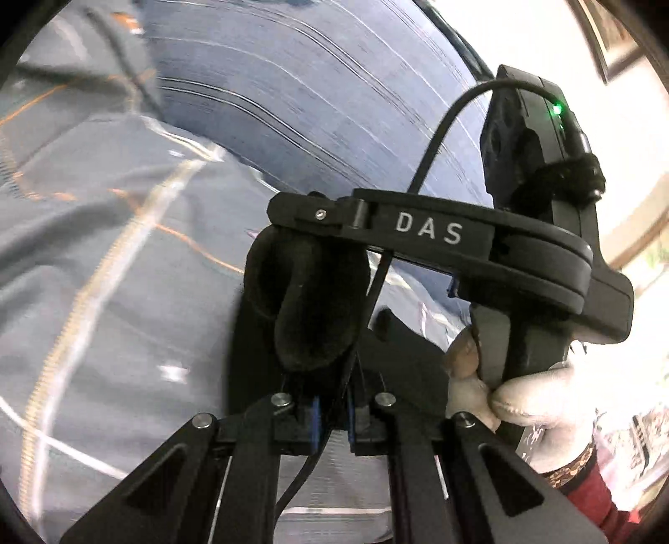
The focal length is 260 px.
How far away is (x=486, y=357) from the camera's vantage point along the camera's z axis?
0.082 m

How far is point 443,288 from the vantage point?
673 mm

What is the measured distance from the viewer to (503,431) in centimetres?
8.0

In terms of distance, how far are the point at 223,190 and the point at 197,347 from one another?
0.632 ft

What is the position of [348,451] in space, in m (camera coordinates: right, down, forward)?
(0.015, 0.166, 0.210)

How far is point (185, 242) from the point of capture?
0.663ft

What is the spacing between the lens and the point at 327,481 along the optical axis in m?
0.180

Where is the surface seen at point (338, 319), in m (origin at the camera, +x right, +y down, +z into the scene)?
(0.002, 0.014, 0.093)

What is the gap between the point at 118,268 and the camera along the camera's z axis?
0.145m

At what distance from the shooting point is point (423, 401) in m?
0.293

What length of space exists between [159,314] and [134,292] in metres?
0.027

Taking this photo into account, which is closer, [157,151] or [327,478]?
[327,478]

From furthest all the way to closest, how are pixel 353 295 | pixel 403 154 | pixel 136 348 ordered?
pixel 403 154
pixel 136 348
pixel 353 295

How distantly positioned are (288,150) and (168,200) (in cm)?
22.0

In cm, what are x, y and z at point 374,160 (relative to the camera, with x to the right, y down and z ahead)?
(7.2, -20.7, 40.7)

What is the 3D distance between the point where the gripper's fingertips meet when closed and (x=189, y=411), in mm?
110

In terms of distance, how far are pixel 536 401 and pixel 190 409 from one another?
0.193 meters

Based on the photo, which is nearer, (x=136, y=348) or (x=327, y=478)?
(x=136, y=348)

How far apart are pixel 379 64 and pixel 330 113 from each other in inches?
4.94

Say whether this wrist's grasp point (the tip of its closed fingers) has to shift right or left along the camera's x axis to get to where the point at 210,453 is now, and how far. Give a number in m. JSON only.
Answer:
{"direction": "left", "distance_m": 0.035}

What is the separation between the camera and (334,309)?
93 mm

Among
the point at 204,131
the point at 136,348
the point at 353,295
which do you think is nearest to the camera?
the point at 353,295

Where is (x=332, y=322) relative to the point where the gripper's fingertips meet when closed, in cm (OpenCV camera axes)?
(0.0, -2.0, -3.7)

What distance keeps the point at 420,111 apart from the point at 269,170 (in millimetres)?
286

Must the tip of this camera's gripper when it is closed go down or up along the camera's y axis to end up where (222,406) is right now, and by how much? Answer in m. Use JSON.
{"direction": "down", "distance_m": 0.055}

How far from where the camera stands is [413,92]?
34.5 cm

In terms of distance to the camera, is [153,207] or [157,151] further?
[157,151]
